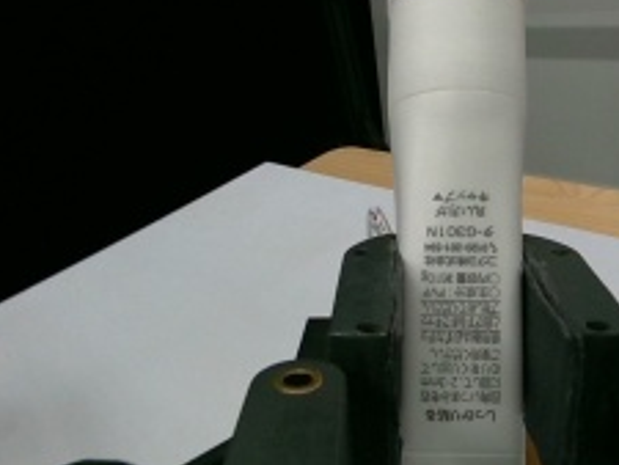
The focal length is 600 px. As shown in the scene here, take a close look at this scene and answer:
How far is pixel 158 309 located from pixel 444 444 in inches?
14.40

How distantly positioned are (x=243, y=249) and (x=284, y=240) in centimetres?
3.3

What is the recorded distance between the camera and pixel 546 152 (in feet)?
4.942

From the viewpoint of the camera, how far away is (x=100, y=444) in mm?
325

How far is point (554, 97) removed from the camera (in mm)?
1426

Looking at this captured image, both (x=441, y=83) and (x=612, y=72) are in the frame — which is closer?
(x=441, y=83)

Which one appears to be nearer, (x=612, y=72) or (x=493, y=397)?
(x=493, y=397)

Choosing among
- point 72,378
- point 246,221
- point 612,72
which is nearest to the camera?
point 72,378

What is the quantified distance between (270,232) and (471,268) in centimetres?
40.3

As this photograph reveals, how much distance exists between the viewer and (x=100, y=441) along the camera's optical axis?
1.070 ft

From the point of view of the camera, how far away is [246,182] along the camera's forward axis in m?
0.598

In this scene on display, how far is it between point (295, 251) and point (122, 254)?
0.531ft

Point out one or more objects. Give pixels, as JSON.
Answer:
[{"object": "white tube", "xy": [455, 235]}]

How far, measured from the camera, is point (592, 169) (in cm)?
144.5

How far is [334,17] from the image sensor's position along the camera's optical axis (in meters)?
1.299

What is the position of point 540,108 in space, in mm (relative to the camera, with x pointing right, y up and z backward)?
(590, 318, -1464)

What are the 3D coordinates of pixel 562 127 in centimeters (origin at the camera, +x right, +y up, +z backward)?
(64.2, 26.7, -144.5)

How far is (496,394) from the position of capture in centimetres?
8.5
